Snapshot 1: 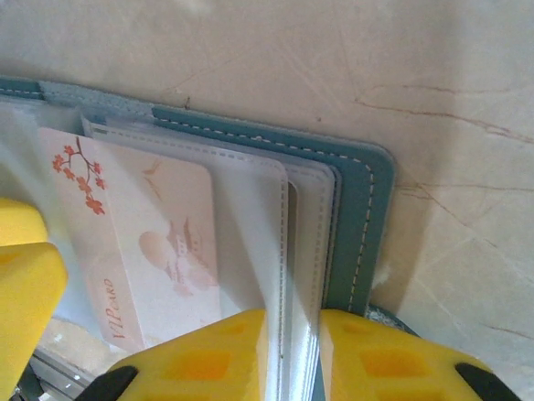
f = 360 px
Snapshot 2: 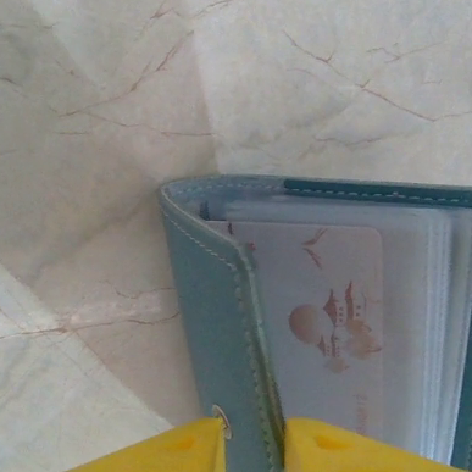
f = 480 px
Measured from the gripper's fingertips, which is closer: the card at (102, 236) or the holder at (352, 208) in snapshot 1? The holder.
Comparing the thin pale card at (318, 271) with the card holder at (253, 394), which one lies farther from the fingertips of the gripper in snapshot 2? The thin pale card.
